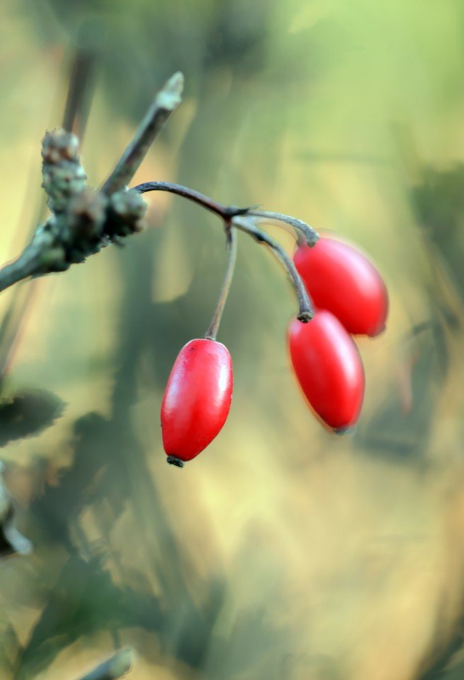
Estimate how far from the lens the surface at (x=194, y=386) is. Roughly 9.0 cm.
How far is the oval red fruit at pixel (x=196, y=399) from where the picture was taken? The oval red fruit at pixel (x=196, y=399) sits about 8.9 cm away.
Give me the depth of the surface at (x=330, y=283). I'd say 10.1 cm.
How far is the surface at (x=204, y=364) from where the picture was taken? It's 9.1 cm away.
